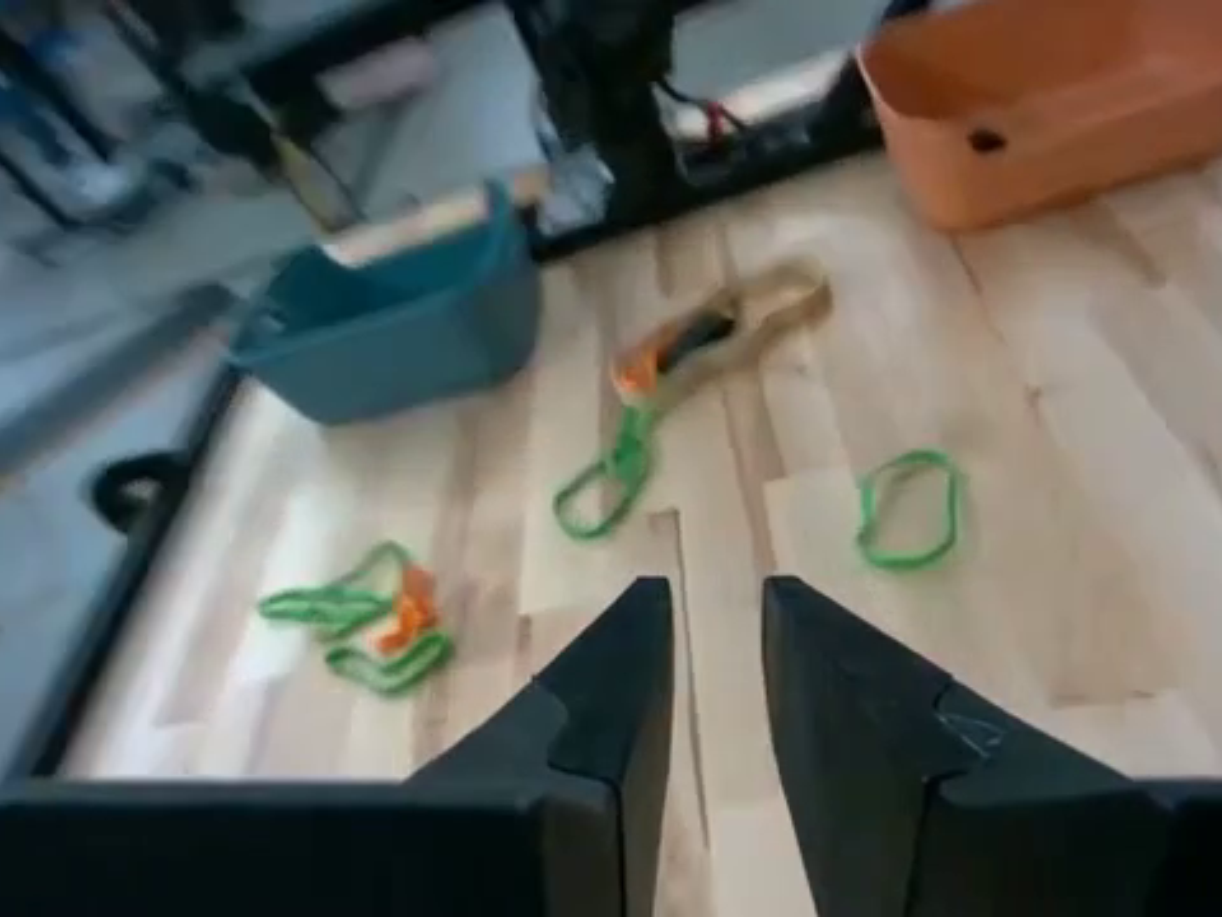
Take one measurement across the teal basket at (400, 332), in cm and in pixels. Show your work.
Real size ≈ 19.9 cm
Edge pixels: (248, 371), (536, 269)
Size in pixels = √((536 − 248)² + (371 − 269)²) = 306 px
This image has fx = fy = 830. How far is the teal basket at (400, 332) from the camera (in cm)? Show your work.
Depth = focal length × real size ÷ size in pixels = 830 × 19.9 ÷ 306 = 54.0 cm
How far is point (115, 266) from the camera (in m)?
3.733
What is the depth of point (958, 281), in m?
0.463
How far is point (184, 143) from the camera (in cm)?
425.9
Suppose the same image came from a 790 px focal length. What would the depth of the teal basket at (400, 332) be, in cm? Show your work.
Depth = focal length × real size ÷ size in pixels = 790 × 19.9 ÷ 306 = 51.4 cm
